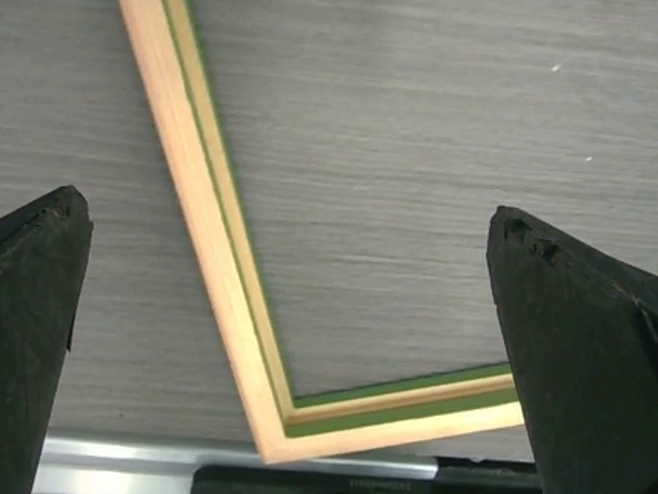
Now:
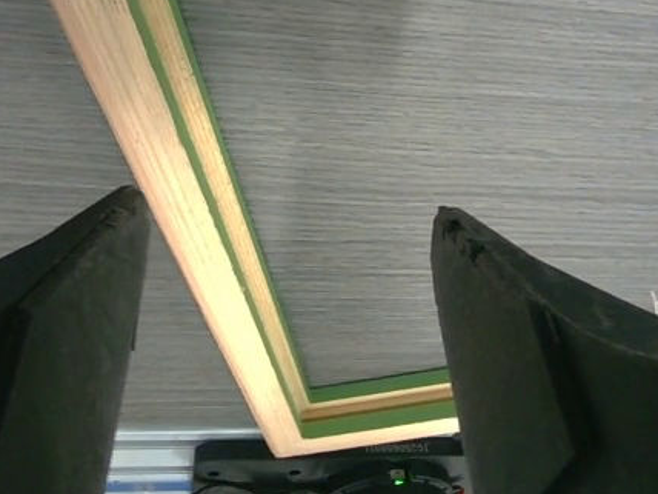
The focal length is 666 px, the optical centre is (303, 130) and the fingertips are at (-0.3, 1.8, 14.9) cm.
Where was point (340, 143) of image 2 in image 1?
[301, 128]
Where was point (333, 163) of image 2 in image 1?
[297, 145]
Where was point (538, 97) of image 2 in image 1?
[444, 92]
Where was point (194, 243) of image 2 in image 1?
[202, 218]
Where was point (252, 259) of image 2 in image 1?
[243, 238]
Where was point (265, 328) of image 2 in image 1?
[255, 317]
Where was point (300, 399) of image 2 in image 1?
[286, 403]
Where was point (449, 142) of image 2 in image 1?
[382, 130]
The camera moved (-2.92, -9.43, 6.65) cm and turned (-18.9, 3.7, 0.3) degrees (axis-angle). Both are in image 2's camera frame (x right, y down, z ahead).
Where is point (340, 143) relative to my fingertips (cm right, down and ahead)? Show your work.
Same point in image 1: (301, 128)
Lens distortion: small
With the camera's turn undone = (301, 128) rotated by (18.9, -3.7, -0.3) degrees = (256, -100)
Disparity in y = -100 − 143 = -243 px
Pixels from centre = -100 − 130 = -230 px
Depth = (focal length × move down − pixels from centre × move ahead) / disparity = (666 × (-9.43) − (-230) × 6.65) / (-243) = (-6280.38 − (-1529.5)) / (-243) = -4750.88 / (-243) = 19.6 cm
Right of the camera = (x − centre x) × depth / focal length = (340 − 303) × 19.6 / 666 = 1.1 cm
Down from the camera = (y − centre y) × depth / focal length = (143 − 130) × 19.6 / 666 = 0.4 cm
Offset = (right, down, depth) − fingertips = (1.1, 0.4, 19.6) − (-0.3, 1.8, 14.9) = (1.4, -1.4, 4.7) cm
Between the fingers? no
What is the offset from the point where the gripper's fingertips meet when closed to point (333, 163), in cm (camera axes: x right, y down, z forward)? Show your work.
Same point in image 1: (297, 145)
Lens distortion: small
With the camera's turn undone = (297, 145) rotated by (18.9, -3.7, -0.3) degrees = (252, -82)
Disparity in y = -82 − 163 = -245 px
Pixels from centre = -82 − 130 = -212 px
Depth = (focal length × move down − pixels from centre × move ahead) / disparity = (666 × (-9.43) − (-212) × 6.65) / (-245) = (-6280.38 − (-1409.8)) / (-245) = -4870.58 / (-245) = 19.9 cm
Right of the camera = (x − centre x) × depth / focal length = (333 − 303) × 19.9 / 666 = 0.9 cm
Down from the camera = (y − centre y) × depth / focal length = (163 − 130) × 19.9 / 666 = 1.0 cm
Offset = (right, down, depth) − fingertips = (0.9, 1.0, 19.9) − (-0.3, 1.8, 14.9) = (1.2, -0.8, 5.0) cm
Between the fingers? no
